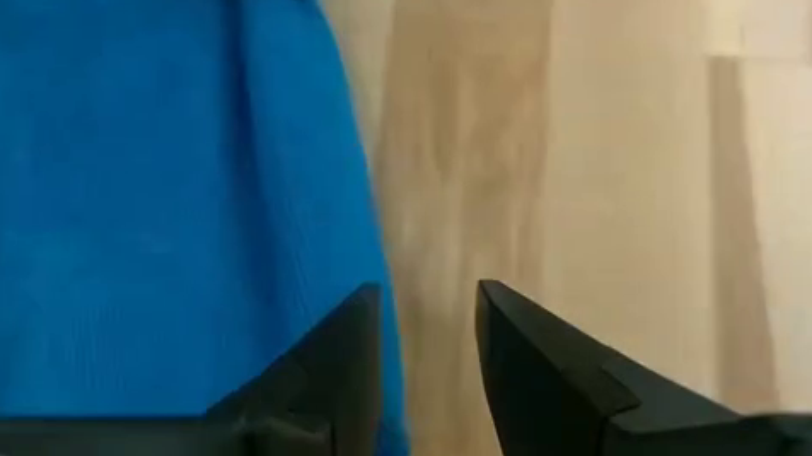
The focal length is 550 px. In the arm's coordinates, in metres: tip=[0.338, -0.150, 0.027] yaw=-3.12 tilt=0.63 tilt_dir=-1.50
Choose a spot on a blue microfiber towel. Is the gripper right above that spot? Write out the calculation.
Blue microfiber towel: pixel (140, 236)
Going straight down, the gripper lands at: (420, 322)
Gap right in the image: about -0.074 m
Gap up in the image: about 0.022 m
Image right, in the arm's axes = (cos(yaw), sin(yaw)) = (cos(-3.12), sin(-3.12)) = (-1.000, -0.022)
Image up, in the arm's axes = (-sin(yaw), cos(yaw)) = (0.022, -1.000)
Move = gap right * image right + gap up * image up = -0.074 * (-1.000, -0.022) + 0.022 * (0.022, -1.000) = (0.074, -0.020) m
Target = tip + move = (0.338, -0.150) + (0.074, -0.020) = (0.412, -0.170) m
Distance to move = sqrt(0.074^2 + (-0.020)^2) = 0.077 m
Lined up (within 0.02 m)? 0.077 >= 0.02, so no
